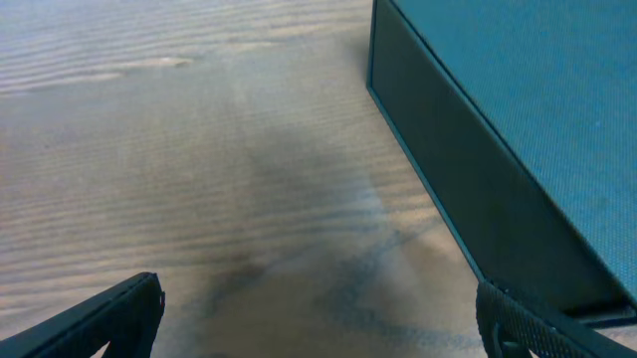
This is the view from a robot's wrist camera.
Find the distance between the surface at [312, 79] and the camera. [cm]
About 25.1 cm.

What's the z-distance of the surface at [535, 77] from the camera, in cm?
About 12.7 cm.

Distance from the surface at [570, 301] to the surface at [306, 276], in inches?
About 4.6 in.

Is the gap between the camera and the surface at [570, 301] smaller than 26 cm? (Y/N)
Y.

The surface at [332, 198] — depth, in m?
About 0.201 m.

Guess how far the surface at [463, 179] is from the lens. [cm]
About 15.1 cm.

